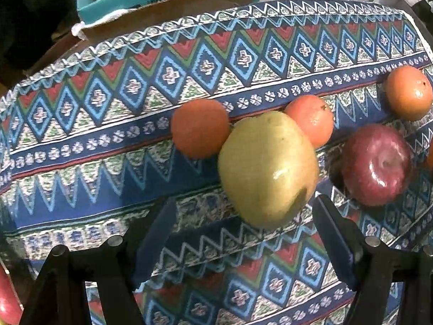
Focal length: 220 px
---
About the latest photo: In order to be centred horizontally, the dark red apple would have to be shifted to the left.
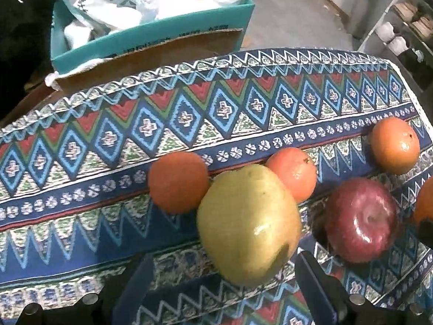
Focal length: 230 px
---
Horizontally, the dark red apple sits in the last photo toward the right.
